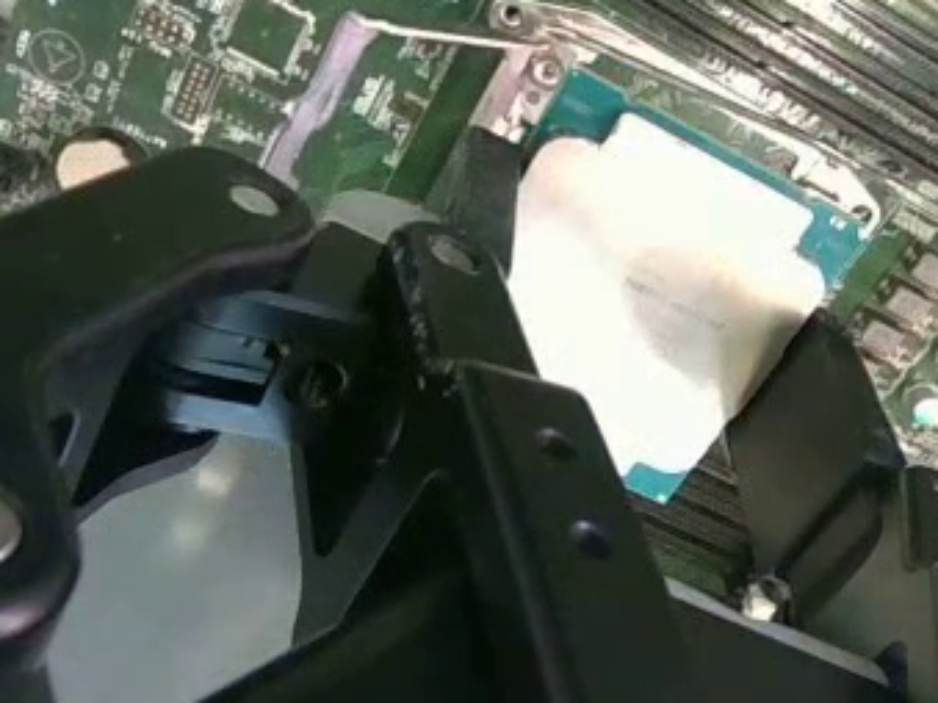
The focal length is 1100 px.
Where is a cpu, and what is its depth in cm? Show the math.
Location: (646, 294)
Endpoints: (517, 190), (757, 377)
Span in the image = √((757 - 517)² + (377 - 190)²) = 304 px
True span ≈ 4.0 cm
Depth = focal length × true span / span in the image = 1100 × 4.0 / 304 = 14.5 cm
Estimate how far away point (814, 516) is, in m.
0.129
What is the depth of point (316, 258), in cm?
11.1
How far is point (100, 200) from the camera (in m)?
0.093
